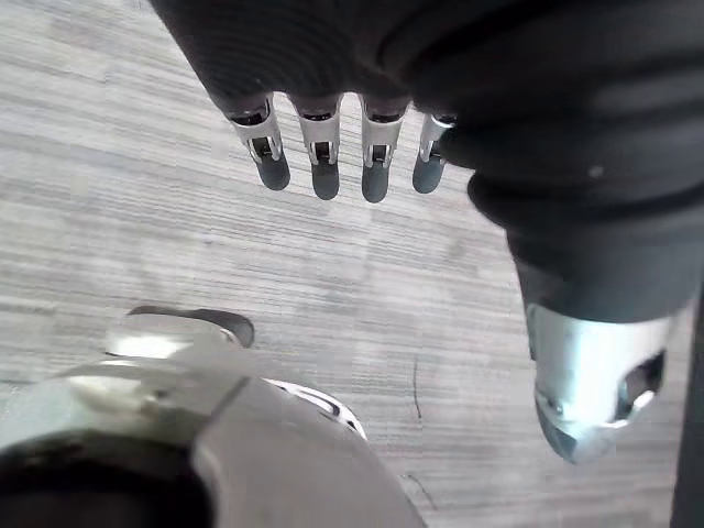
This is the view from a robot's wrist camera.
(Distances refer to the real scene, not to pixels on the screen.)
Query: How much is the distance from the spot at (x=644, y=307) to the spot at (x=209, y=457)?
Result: 110 mm
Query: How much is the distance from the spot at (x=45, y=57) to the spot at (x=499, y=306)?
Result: 877 mm
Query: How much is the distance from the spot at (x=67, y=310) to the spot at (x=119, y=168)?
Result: 221 mm
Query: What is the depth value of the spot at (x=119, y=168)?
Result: 498 mm
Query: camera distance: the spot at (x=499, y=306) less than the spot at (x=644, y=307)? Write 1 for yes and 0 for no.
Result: 0
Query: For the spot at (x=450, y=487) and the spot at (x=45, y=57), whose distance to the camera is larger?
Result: the spot at (x=450, y=487)
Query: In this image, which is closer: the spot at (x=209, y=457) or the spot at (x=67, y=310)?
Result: the spot at (x=209, y=457)
